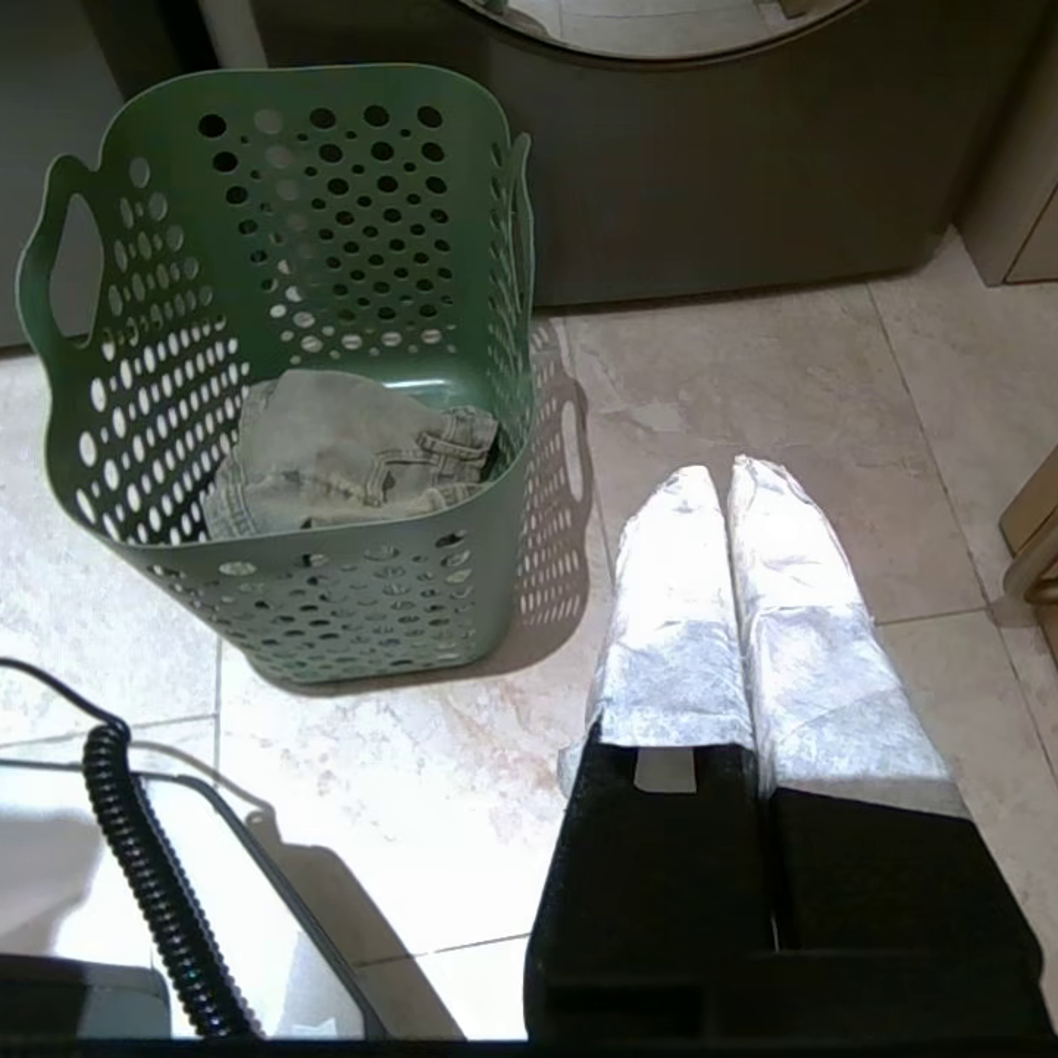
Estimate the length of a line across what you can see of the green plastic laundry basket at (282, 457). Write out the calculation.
Actual size: about 44.9 cm
Edge pixels: (267, 71), (291, 682)
Size in pixels = sqrt((291 - 267)^2 + (682 - 71)^2) = 611 px
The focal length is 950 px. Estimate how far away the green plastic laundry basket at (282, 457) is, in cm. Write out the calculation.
Depth = focal length * actual size / size in pixels = 950 * 44.9 / 611 = 69.8 cm
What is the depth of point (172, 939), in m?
0.439
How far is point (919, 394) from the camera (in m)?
0.960
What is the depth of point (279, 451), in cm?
70.6
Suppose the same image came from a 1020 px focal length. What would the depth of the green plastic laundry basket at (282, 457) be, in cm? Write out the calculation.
Depth = focal length * actual size / size in pixels = 1020 * 44.9 / 611 = 75.0 cm
